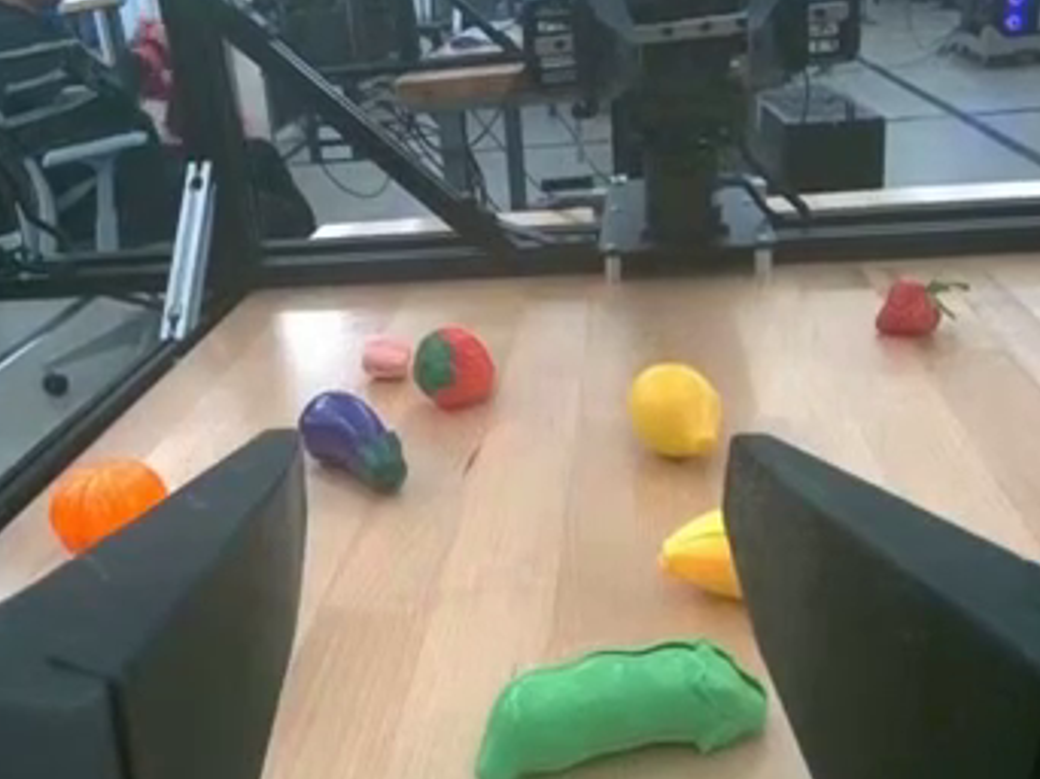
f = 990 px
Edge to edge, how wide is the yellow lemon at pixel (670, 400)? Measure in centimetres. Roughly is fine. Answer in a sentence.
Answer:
The breadth of the yellow lemon at pixel (670, 400) is about 4 cm.
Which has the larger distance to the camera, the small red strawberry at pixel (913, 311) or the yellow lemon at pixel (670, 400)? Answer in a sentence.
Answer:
Of the small red strawberry at pixel (913, 311) and the yellow lemon at pixel (670, 400), the more distant from the viewpoint is the small red strawberry.
